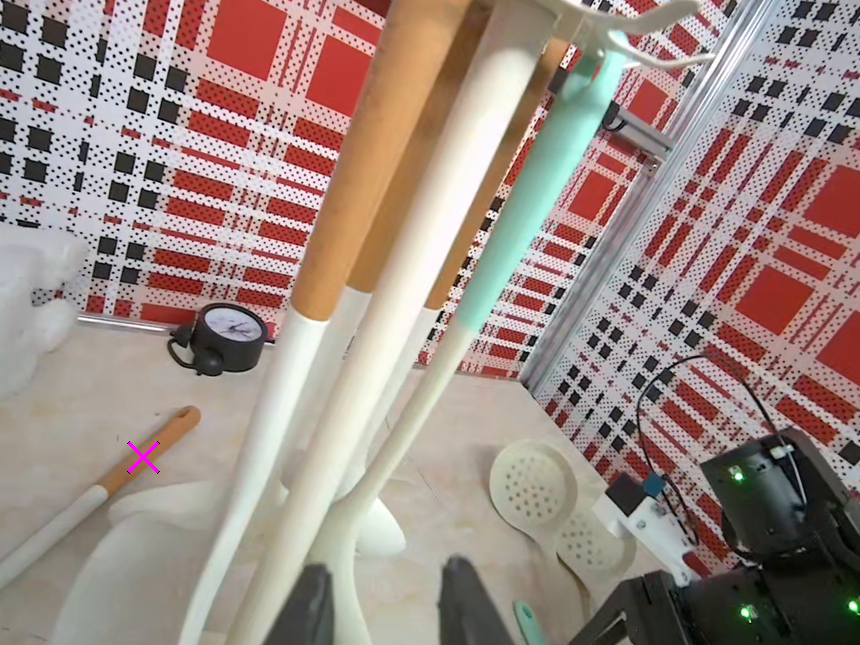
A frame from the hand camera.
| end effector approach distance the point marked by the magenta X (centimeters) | 27 |
